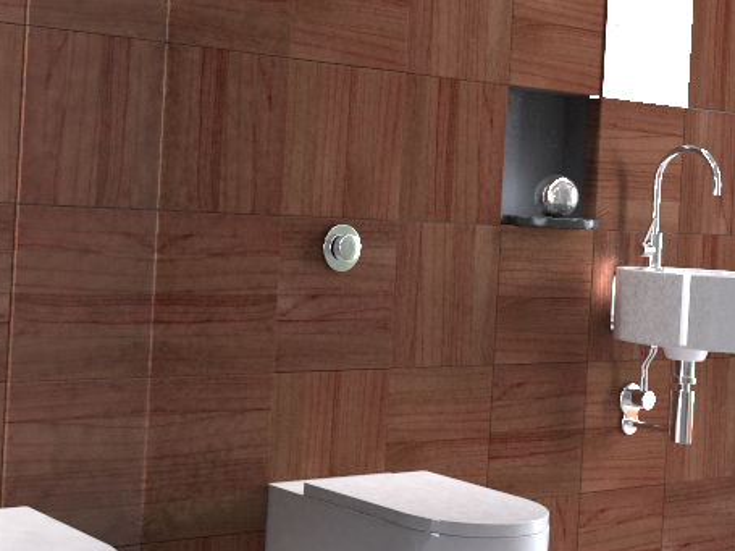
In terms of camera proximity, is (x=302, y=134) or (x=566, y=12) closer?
(x=566, y=12)

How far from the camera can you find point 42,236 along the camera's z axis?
99.6 inches

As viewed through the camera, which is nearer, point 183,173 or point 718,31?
point 718,31

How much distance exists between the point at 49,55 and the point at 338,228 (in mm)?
653

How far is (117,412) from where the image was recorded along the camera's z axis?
2.66m

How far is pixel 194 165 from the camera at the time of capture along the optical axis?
259cm

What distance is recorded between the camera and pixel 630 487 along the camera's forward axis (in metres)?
1.85

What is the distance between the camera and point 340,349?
2276 millimetres

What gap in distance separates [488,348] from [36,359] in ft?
3.01

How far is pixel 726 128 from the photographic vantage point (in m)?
1.74

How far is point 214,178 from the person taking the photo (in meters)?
2.55

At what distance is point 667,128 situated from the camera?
1.80 m

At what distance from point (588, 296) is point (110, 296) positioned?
3.47ft

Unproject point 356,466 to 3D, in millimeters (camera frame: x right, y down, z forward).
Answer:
(-19, 294, 2245)

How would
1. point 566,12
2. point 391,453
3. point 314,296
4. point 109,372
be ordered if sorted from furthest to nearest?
point 109,372 > point 314,296 > point 391,453 > point 566,12

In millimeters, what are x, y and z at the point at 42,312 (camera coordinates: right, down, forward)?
(-584, 68, 2542)

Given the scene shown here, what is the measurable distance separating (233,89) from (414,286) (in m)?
0.58

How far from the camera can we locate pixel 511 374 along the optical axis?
200 cm

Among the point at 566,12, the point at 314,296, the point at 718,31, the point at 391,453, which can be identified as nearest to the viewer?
the point at 718,31

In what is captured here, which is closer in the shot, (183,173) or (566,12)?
(566,12)

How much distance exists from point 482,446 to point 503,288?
22cm

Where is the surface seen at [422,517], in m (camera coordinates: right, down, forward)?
(0.08, 0.35, 2.13)

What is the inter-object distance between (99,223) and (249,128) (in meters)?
0.36
